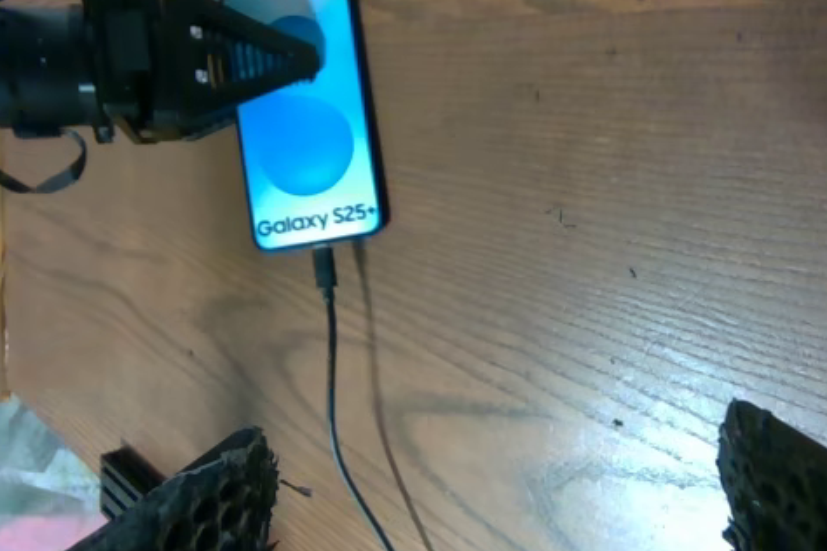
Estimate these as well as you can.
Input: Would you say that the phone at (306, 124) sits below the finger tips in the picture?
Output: no
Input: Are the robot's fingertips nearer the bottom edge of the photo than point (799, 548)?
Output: no
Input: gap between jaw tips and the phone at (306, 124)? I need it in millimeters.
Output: 267 millimeters
